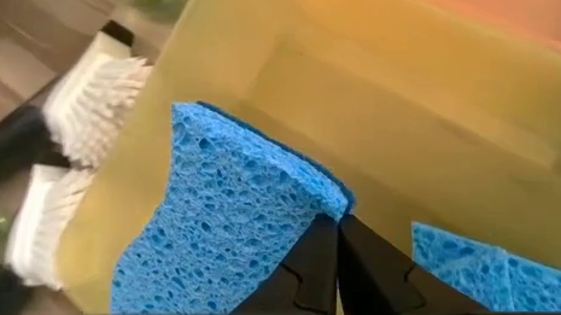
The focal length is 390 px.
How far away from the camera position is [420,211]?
19.3 centimetres

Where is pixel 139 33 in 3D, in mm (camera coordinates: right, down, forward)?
(-99, -88, 281)

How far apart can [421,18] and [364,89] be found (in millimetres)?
47

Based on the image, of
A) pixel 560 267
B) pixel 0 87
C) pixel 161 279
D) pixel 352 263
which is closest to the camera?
pixel 352 263

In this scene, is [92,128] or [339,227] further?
[92,128]

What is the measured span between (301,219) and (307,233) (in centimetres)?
2.2

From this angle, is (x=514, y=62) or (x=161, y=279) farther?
(x=514, y=62)

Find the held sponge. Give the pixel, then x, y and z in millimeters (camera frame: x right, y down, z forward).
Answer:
(216, 228), at (-20, 23, 126)

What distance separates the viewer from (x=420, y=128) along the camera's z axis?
0.650 ft

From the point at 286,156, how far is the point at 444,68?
0.122 m

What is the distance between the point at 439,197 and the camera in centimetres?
19.1

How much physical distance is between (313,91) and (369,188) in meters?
0.065

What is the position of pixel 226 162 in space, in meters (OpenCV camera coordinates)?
(-0.017, 0.002, 0.122)

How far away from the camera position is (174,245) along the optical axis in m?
0.135

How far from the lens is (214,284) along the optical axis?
0.129 metres

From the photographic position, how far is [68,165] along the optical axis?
259 millimetres

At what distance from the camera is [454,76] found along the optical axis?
0.194m

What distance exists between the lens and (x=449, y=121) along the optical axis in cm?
19.3
